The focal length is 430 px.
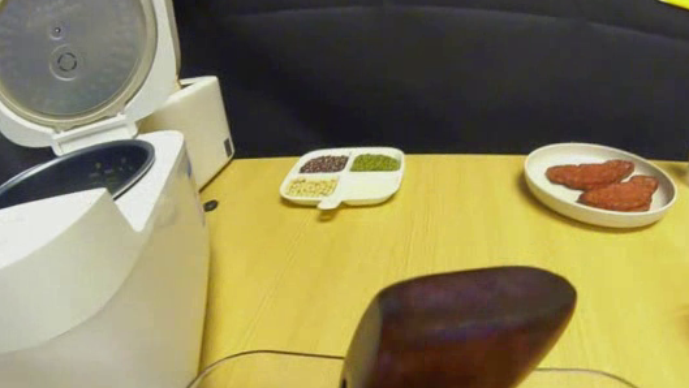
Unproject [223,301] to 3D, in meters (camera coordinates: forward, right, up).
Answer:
(0.371, -0.116, -0.112)

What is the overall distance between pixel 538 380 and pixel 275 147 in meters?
0.635

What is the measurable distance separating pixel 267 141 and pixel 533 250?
1.727ft

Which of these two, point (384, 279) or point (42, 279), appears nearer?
point (42, 279)

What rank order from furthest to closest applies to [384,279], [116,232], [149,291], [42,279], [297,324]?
[384,279]
[297,324]
[149,291]
[116,232]
[42,279]

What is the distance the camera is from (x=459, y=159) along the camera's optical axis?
2.009 feet

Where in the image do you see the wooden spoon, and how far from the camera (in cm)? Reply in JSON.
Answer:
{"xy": [435, 371], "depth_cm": 5.9}

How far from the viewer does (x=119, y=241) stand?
0.183 meters

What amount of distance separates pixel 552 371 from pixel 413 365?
26.5cm

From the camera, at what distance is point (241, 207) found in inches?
21.09

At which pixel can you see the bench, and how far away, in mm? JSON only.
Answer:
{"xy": [461, 228], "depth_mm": 448}

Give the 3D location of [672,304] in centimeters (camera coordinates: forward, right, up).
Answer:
(28.8, 30.4, -11.1)

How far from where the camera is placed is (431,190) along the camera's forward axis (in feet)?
1.757

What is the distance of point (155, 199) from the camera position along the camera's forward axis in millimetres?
237

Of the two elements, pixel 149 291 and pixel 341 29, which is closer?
pixel 149 291

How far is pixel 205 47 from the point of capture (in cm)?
67.1

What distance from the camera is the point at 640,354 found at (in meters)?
0.246

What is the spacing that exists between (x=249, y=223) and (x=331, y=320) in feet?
0.688

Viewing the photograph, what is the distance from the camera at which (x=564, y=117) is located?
672 millimetres
